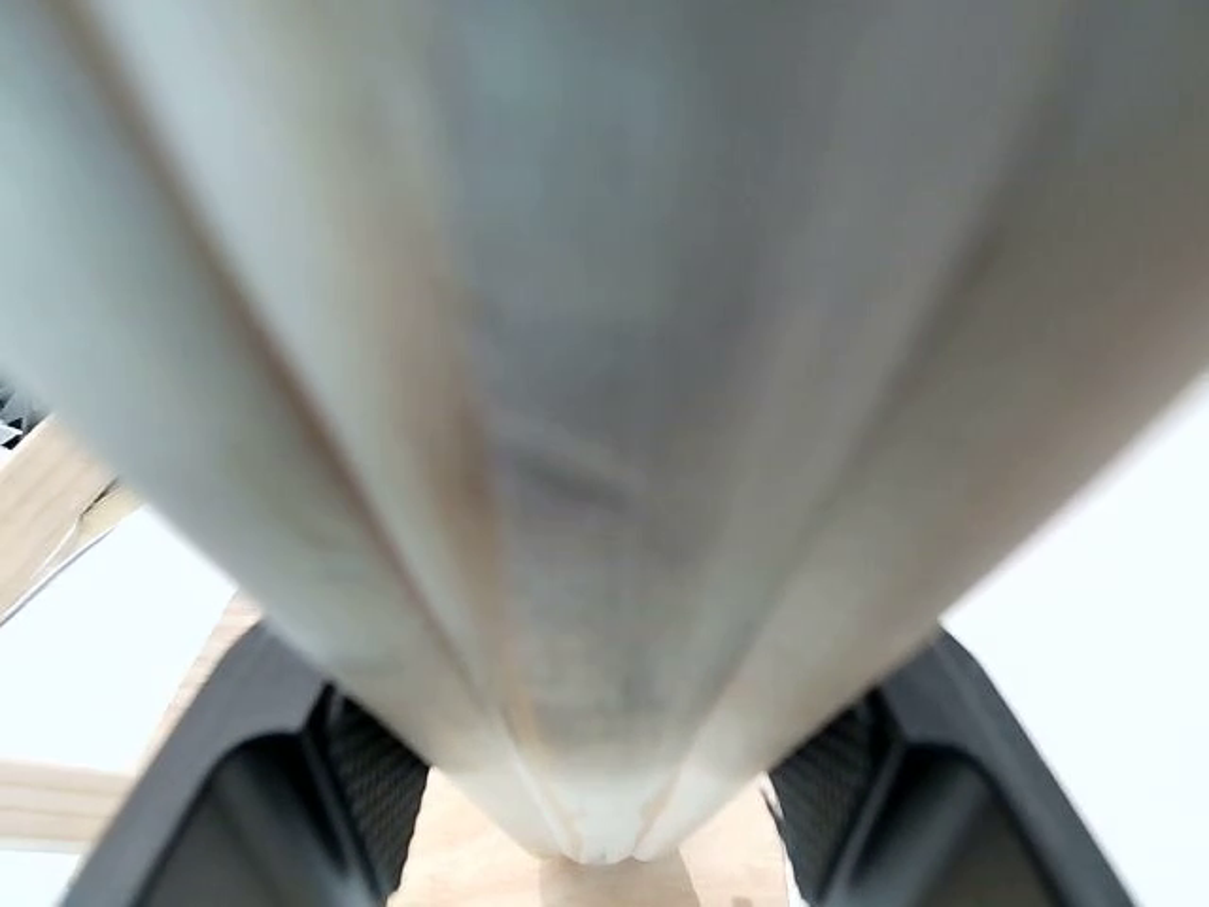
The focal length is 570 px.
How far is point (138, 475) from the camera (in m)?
0.043
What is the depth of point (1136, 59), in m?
0.029
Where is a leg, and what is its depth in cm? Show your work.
Pixel: (567, 376)
Edge pixels: (80, 432), (1140, 432)
Size in pixels = 1140 - 80 = 1060 px
Real size ≈ 7.4 cm
Depth = focal length · real size / size in pixels = 570 · 7.4 / 1060 = 4.0 cm
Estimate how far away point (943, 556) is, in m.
0.046
